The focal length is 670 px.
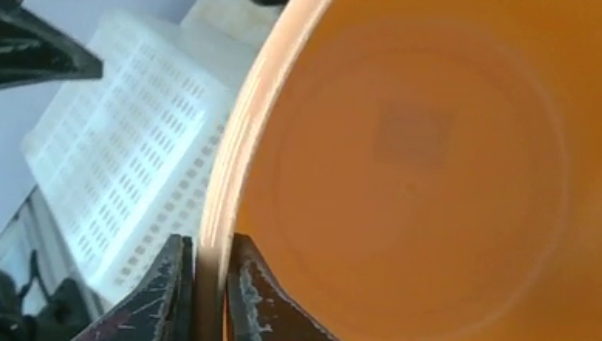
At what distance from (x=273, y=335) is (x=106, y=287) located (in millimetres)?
456

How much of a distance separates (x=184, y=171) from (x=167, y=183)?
0.016 meters

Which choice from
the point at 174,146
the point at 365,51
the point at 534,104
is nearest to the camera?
the point at 365,51

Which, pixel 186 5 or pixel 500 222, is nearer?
pixel 500 222

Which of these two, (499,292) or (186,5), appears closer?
(499,292)

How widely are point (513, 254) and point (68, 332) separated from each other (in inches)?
20.93

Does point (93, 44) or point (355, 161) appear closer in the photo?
point (355, 161)

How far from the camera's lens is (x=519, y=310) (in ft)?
0.680

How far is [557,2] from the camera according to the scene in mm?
185

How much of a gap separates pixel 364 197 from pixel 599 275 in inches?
2.98

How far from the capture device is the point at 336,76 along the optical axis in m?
0.179

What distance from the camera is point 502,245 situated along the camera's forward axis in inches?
8.15

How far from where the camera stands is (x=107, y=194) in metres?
0.548

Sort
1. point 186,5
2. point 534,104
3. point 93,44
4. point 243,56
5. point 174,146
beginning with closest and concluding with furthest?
point 534,104, point 174,146, point 243,56, point 93,44, point 186,5

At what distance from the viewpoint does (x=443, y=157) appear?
19.7 cm

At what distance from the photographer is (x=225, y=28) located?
2.382 ft

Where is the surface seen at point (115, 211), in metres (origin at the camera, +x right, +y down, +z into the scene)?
(-0.150, 0.033, 0.529)

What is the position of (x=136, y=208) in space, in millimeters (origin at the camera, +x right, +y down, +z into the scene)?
(-128, 29, 511)

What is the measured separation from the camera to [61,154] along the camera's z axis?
63.7 cm

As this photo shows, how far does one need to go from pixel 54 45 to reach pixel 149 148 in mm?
197

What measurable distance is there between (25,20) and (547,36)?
0.840ft

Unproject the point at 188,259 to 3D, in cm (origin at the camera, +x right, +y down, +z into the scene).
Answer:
(-2.1, 1.6, 12.3)

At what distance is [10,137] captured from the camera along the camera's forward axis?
0.822 meters
